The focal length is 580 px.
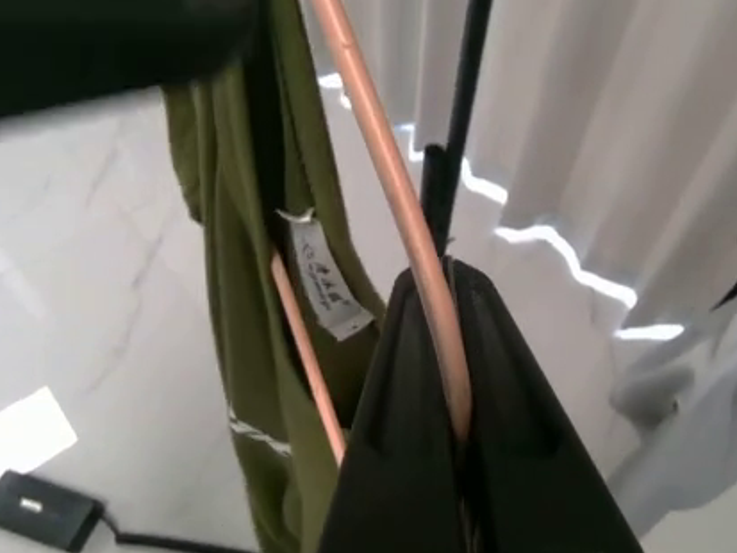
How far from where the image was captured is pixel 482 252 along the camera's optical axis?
146.3cm

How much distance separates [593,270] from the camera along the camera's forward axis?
1389 mm

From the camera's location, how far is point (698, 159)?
1.01 meters

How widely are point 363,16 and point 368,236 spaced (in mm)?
563

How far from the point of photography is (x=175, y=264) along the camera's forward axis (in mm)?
1463

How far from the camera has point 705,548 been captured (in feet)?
3.58

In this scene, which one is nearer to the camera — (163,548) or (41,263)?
(163,548)

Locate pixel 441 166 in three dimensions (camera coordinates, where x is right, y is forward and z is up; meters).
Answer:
(0.085, 0.659, 0.125)

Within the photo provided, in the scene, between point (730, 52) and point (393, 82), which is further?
point (393, 82)

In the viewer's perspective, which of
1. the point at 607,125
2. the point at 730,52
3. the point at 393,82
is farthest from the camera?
the point at 393,82

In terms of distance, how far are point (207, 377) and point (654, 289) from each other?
3.294 feet

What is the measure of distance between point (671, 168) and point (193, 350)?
1068 mm

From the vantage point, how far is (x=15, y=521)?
1058 millimetres

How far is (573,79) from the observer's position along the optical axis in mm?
1127

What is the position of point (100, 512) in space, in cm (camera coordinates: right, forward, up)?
(-50.9, 109.4, -45.2)

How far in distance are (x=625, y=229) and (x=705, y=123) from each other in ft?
1.06

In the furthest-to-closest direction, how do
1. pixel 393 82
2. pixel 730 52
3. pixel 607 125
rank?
pixel 393 82, pixel 607 125, pixel 730 52

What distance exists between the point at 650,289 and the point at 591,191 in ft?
0.84

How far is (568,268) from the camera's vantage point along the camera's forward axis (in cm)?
143.1

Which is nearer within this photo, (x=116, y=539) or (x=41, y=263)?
(x=116, y=539)

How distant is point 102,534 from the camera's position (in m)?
1.07

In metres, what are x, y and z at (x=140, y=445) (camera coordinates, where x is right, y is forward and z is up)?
(-0.466, 1.181, -0.347)

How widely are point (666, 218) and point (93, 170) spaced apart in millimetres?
1496
